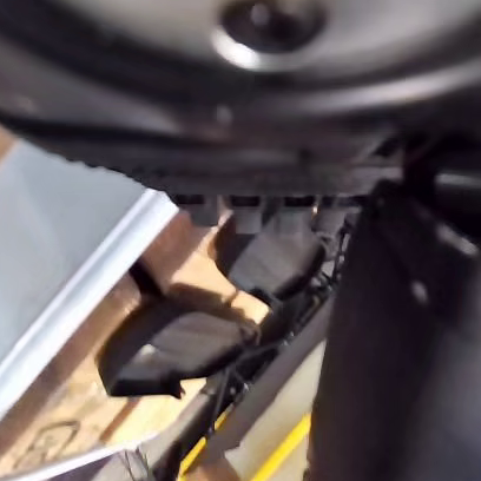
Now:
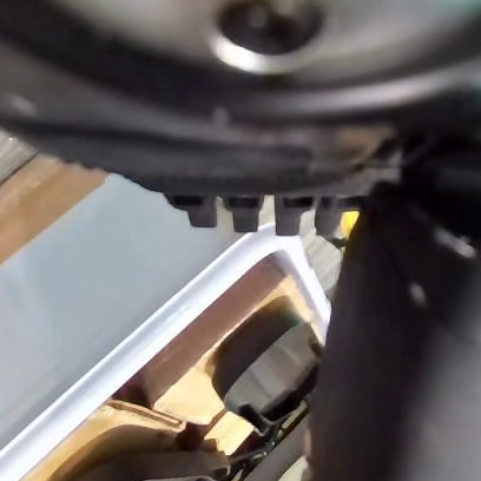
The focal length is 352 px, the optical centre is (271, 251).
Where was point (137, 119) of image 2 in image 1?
on the gripper
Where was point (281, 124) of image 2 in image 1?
on the gripper
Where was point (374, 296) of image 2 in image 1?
on the gripper
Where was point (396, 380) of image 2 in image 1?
on the gripper
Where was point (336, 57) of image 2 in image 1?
moved
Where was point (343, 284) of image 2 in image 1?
on the gripper
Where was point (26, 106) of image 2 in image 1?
on the gripper
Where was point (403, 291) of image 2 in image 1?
on the gripper
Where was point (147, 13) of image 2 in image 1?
moved
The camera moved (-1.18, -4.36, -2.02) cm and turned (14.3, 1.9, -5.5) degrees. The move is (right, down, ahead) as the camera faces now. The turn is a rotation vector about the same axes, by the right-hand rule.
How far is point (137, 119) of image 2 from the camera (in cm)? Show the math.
Match in image 1: it moves with the camera, so can't triangulate
Depth ≈ 5.2 cm
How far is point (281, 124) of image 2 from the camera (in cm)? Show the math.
Match in image 1: it moves with the camera, so can't triangulate
Depth ≈ 5.2 cm
